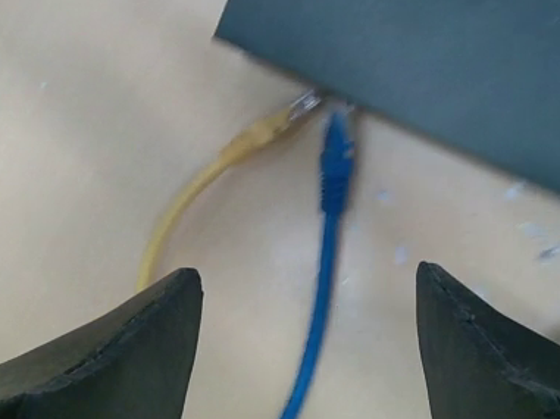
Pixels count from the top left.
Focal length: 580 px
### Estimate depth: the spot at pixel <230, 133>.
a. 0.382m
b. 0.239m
b

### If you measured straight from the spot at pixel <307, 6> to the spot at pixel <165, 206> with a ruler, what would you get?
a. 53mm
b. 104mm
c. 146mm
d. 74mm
b

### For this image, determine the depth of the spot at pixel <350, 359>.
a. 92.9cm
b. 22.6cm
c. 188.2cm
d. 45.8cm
b

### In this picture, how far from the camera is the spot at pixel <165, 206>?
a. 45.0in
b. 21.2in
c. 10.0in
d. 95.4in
c

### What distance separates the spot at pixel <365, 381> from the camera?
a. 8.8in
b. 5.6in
a

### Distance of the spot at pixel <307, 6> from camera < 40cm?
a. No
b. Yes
b

